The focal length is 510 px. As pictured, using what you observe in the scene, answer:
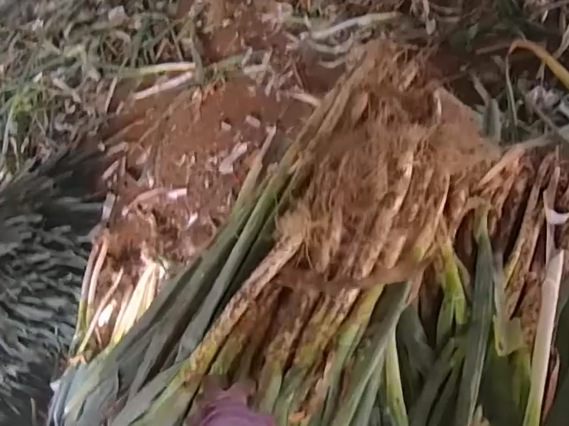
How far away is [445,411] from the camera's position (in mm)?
647

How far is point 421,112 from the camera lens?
752 mm

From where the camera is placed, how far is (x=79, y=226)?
204.5 centimetres

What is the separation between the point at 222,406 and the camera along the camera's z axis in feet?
1.831

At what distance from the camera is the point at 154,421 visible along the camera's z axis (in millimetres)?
757

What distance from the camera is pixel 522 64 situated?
141.9 cm

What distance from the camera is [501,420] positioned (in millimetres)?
617

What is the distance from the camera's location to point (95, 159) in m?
2.238

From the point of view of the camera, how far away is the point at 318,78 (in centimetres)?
179.0
